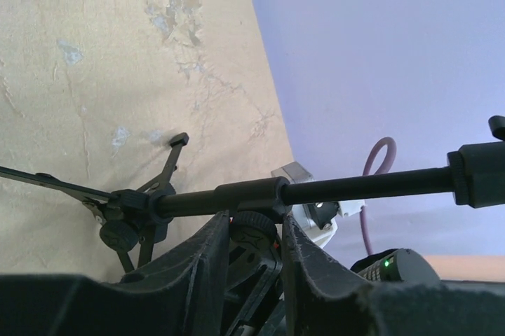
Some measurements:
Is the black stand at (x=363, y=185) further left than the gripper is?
No
